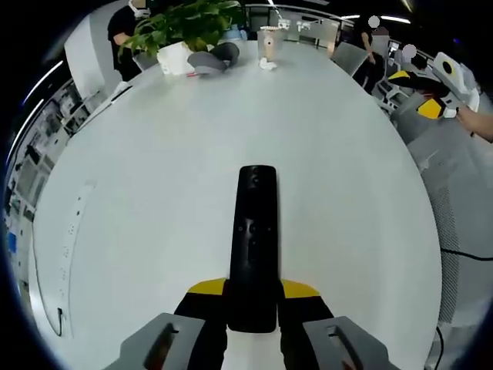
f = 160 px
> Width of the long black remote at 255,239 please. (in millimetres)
about 33 mm
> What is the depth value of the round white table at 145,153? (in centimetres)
about 19.4 cm
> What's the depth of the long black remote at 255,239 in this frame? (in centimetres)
about 11.3 cm
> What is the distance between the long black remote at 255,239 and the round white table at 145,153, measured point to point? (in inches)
about 8.0 in
